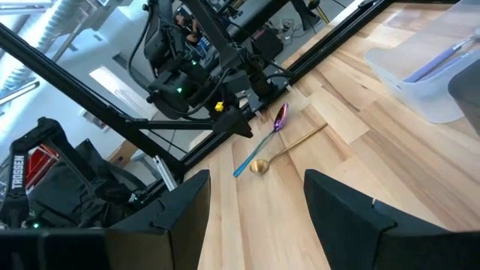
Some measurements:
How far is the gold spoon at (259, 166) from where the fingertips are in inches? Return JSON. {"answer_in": 15.3}
